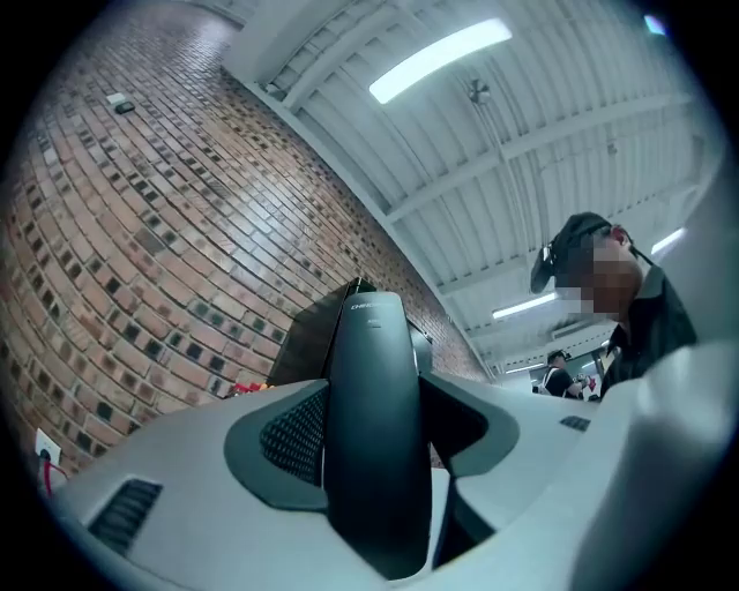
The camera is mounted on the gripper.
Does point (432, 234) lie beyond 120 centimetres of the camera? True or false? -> true
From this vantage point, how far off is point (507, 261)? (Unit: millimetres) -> Point (507, 261) sits about 2135 millimetres away.
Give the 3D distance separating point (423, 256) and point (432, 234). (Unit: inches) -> My estimate is 14.6 inches.
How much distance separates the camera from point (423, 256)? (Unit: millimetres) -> That's 2400 millimetres.
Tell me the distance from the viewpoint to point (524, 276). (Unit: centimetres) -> About 222.9 centimetres.
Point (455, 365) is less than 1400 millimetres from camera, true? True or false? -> false
